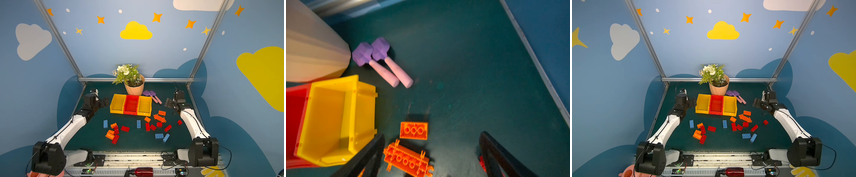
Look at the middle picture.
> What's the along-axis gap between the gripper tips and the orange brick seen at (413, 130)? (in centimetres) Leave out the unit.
10.1
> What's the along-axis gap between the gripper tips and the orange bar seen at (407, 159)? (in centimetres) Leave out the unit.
6.2
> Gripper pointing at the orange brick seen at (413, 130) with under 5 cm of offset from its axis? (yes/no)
no
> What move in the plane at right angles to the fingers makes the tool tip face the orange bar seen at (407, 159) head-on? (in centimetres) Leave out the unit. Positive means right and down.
-4.4, 15.3
